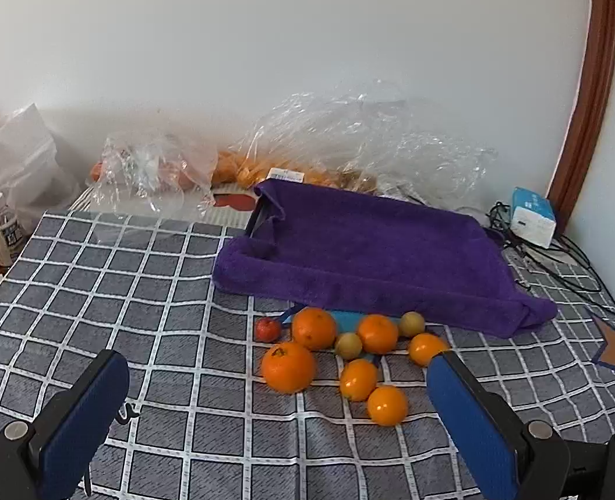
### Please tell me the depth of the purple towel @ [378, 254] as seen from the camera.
Approximately 455 mm.

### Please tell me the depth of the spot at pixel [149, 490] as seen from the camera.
Approximately 184 mm.

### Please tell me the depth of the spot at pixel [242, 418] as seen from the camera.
Approximately 245 mm.

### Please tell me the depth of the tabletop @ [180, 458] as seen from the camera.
Approximately 208 mm.

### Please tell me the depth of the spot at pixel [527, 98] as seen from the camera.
Approximately 593 mm.

